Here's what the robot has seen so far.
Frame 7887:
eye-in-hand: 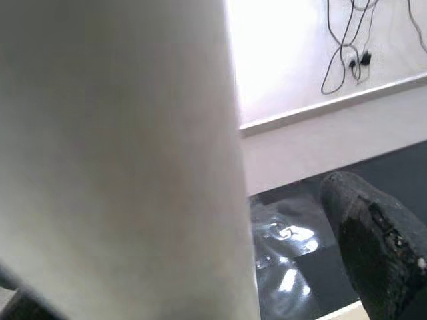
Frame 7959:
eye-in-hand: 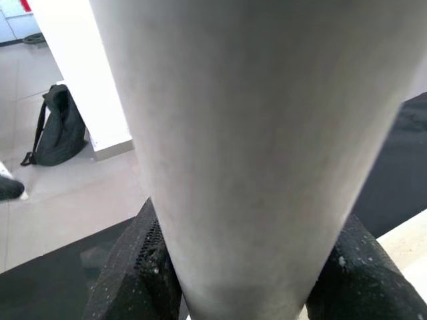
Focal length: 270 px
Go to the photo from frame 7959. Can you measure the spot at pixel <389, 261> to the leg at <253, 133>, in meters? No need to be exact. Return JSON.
{"estimate_m": 0.05}
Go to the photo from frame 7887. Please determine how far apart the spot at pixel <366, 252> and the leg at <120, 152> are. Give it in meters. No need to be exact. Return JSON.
{"estimate_m": 0.06}
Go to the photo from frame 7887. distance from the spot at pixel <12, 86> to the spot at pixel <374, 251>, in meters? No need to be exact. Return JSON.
{"estimate_m": 0.08}
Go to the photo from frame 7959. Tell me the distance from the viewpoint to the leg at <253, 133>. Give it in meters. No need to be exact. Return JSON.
{"estimate_m": 0.04}
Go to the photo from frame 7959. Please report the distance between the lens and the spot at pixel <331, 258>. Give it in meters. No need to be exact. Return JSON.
{"estimate_m": 0.06}
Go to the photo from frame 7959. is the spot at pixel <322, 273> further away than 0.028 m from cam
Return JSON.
{"estimate": true}
